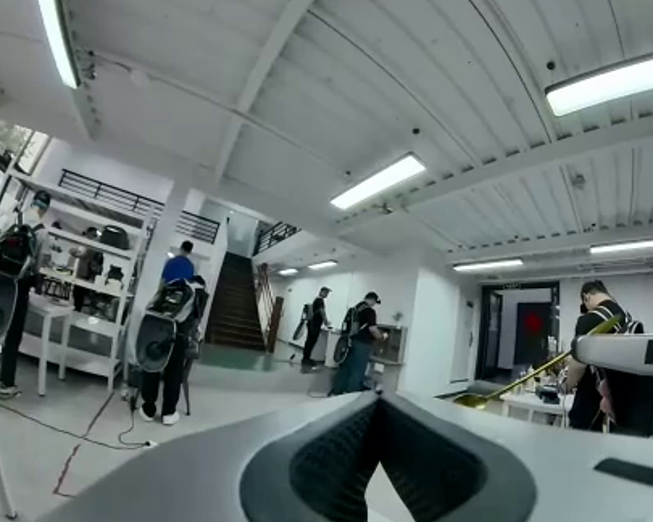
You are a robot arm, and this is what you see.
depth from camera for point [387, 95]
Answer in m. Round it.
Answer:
1.69 metres
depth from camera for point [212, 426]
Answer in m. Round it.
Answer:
2.02 metres
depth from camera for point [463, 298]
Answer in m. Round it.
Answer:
4.72 metres
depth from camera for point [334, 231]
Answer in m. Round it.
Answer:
4.27 metres
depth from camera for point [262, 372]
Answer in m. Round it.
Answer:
3.48 metres
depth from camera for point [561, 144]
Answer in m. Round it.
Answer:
1.35 metres
